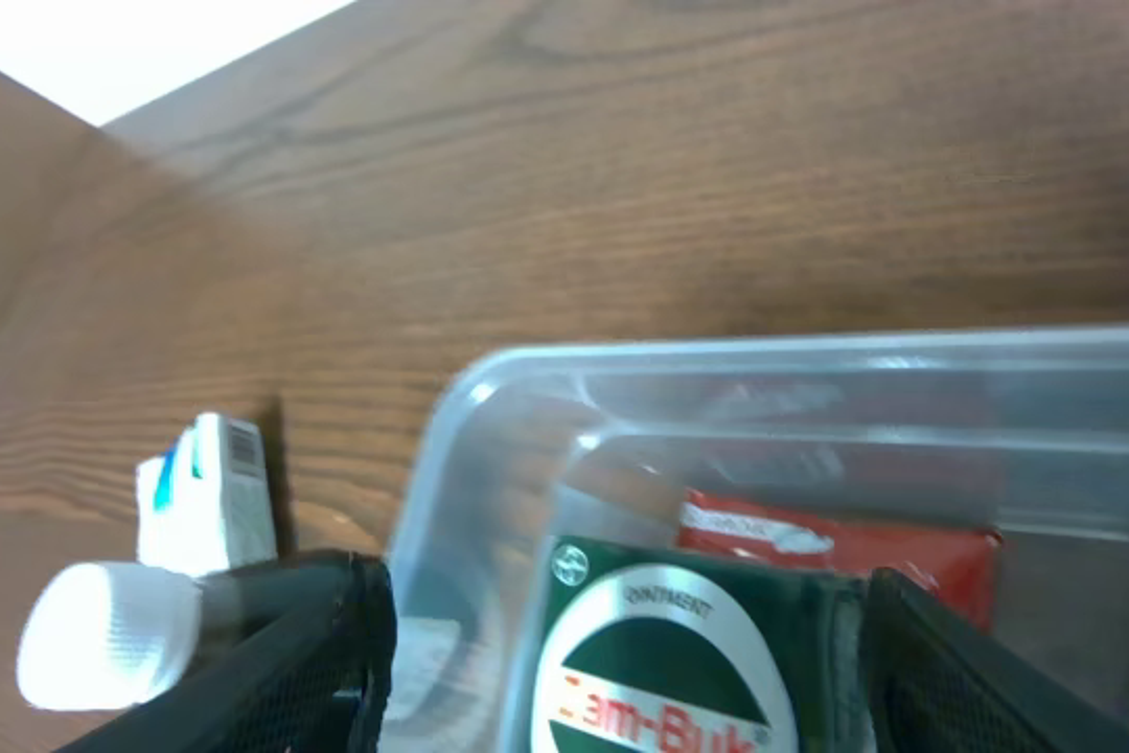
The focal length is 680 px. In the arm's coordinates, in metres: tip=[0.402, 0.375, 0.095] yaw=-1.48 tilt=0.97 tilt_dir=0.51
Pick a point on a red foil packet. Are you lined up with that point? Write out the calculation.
Red foil packet: at (743, 530)
Going straight down, the gripper lands at: (705, 633)
Offset right in the image ≈ -0.005 m, after correcting for the viewing angle (in raw pixels, the point is right of the landing spot)
Offset up in the image ≈ 0.024 m
Image right, in the arm's axes = (cos(yaw), sin(yaw)) = (cos(-1.48), sin(-1.48)) = (0.091, -0.996)
Image up, in the arm's axes = (-sin(yaw), cos(yaw)) = (0.996, 0.091)
Move = offset right × image right + offset up × image up = -0.005 × (0.091, -0.996) + 0.024 × (0.996, 0.091) = (0.023, 0.007) m
New position = tip + move = (0.402, 0.375) + (0.023, 0.007) = (0.425, 0.382) m
Distance to move = √(0.023² + 0.007²) = 0.024 m
Lined up (within 0.02 m)? 0.024 ≥ 0.02, so no
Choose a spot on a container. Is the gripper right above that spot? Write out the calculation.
Container: at (1100, 440)
Going straight down, the gripper lands at: (705, 633)
Offset right in the image ≈ 0.064 m
Offset up in the image ≈ 0.029 m
Image right, in the arm's axes = (cos(yaw), sin(yaw)) = (cos(-1.48), sin(-1.48)) = (0.091, -0.996)
Image up, in the arm's axes = (-sin(yaw), cos(yaw)) = (0.996, 0.091)
Move = offset right × image right + offset up × image up = 0.064 × (0.091, -0.996) + 0.029 × (0.996, 0.091) = (0.035, -0.061) m
New position = tip + move = (0.402, 0.375) + (0.035, -0.061) = (0.437, 0.314) m
Distance to move = √(0.035² + (-0.061)²) = 0.070 m
Lined up (within 0.02 m)? 0.070 ≥ 0.02, so no
